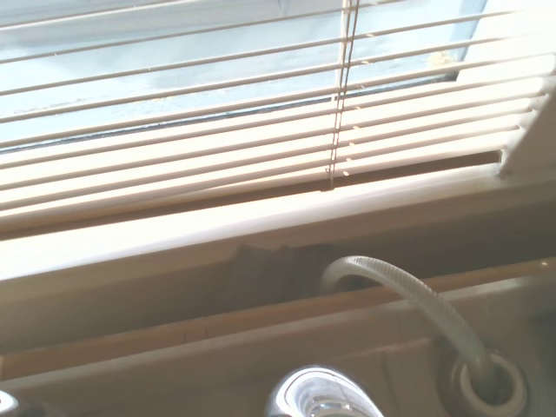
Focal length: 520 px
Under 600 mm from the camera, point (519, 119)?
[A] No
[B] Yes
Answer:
[B] Yes
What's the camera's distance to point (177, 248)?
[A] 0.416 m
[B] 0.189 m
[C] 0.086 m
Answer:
[A] 0.416 m
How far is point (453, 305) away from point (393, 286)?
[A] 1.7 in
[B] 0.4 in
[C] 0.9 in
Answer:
[A] 1.7 in
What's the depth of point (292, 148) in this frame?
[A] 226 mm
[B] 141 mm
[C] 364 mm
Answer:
[C] 364 mm
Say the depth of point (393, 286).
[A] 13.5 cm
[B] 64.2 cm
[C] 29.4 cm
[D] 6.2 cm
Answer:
[C] 29.4 cm
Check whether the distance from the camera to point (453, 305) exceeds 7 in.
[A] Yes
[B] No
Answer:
[A] Yes
